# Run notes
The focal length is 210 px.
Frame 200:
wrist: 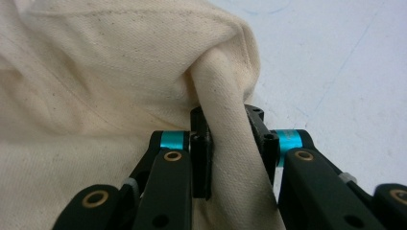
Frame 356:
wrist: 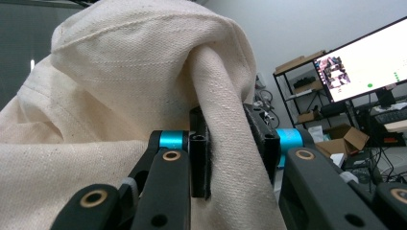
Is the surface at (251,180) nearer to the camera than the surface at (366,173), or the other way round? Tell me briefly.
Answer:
Should be the surface at (251,180).
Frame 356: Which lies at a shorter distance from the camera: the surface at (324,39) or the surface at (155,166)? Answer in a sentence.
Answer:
It looks like the surface at (155,166) is nearer.
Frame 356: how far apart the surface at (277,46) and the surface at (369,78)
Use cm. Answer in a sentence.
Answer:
That's roughly 199.0 cm.
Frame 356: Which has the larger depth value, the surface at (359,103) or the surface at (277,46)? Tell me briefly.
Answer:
The surface at (277,46).
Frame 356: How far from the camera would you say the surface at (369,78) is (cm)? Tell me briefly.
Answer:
135.1 cm from the camera.
